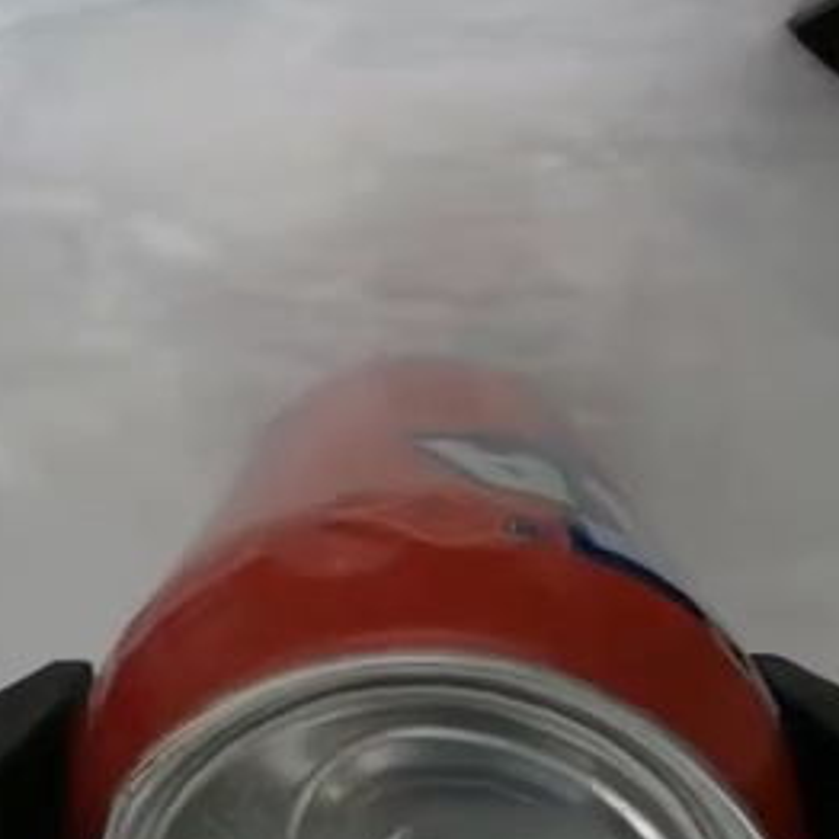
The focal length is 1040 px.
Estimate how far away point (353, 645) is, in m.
0.074
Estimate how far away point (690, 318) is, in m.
0.177
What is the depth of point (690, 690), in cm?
7.7
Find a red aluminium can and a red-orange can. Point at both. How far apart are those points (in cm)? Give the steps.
Red aluminium can: at (389, 562), depth ≈ 7.8 cm
Red-orange can: at (437, 834), depth ≈ 7.5 cm
Gap in the image plane ≈ 2.0 cm
Depth gap = 7.8 - 7.5 = 0.3 cm
Total distance = sqrt(gap in the image plane^2 + depth gap^2) = sqrt(2.0^2 + 0.3^2) = 2.0 cm
